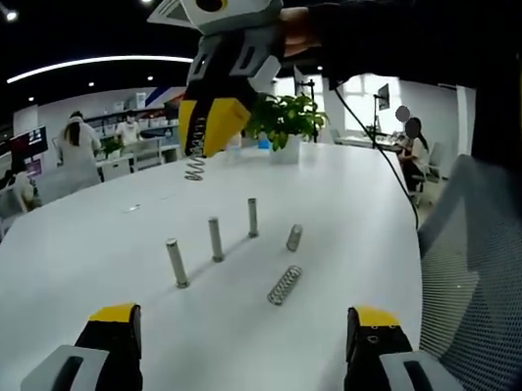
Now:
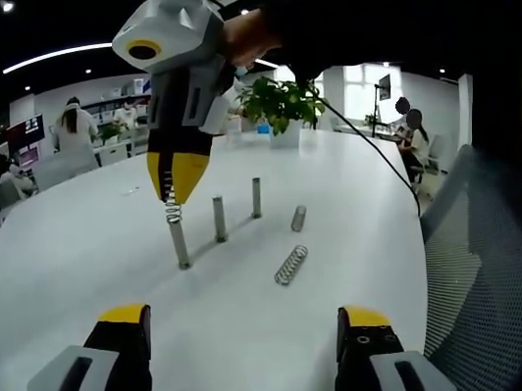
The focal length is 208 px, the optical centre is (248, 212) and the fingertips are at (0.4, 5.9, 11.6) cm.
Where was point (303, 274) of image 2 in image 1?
[297, 293]
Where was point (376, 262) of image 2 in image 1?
[371, 278]
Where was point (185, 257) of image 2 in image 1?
[183, 276]
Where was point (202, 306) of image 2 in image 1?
[198, 323]
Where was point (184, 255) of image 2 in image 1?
[182, 274]
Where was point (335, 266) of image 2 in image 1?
[329, 284]
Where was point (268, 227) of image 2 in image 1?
[264, 246]
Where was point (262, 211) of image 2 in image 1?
[259, 229]
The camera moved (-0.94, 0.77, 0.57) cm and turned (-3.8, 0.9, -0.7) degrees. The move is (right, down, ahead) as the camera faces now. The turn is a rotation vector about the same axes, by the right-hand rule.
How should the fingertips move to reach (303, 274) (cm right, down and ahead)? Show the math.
Same point in image 1: (297, 293)
Lens distortion: small
Corrected for the turn = (297, 293) rotated by (3.8, -0.9, 0.7) degrees = (292, 278)
Disparity in x = 292 - 303 = -11 px
Pixels from centre = 292 - 248 = 44 px
Depth = (focal length × move right - pixels from centre × move ahead) / disparity = (208 × (-0.94) - 44 × 0.57) / (-11) = (-195.52 - 25.08) / (-11) = -220.6 / (-11) = 20.1 cm
Right of the camera ≈ 5.6 cm
Down from the camera ≈ 6.3 cm
From the fingertips = (right, down, depth) - fingertips = (5.6, 6.3, 20.1) - (0.4, 5.9, 11.6) = (5.2, 0.4, 8.5) cm
If I closed now, would that point be between the fingertips? no
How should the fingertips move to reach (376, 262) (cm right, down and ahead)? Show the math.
Same point in image 1: (371, 278)
Lens distortion: too large to triangulate
Depth by eye ≈ 20.1 cm
Right of the camera ≈ 14.6 cm
Down from the camera ≈ 5.7 cm
From the fingertips = (right, down, depth) - fingertips = (14.6, 5.7, 20.1) - (0.4, 5.9, 11.6) = (14.2, -0.2, 8.5) cm
If I closed now, would that point be between the fingertips? no
